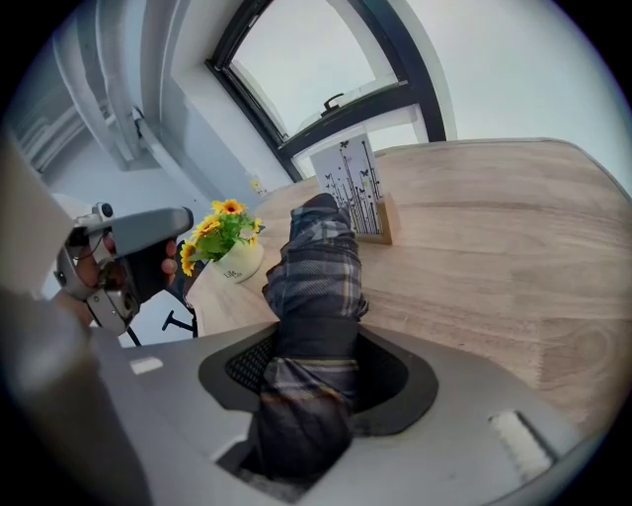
* **distance camera to pixel (210, 220):** 27.5 centimeters
* **folded dark plaid umbrella pixel:** (316, 267)
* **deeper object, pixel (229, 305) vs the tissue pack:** No tissue pack visible
* **camera range to the small card stand:** 17.6 centimeters
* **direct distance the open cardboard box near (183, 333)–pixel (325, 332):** No open cardboard box visible
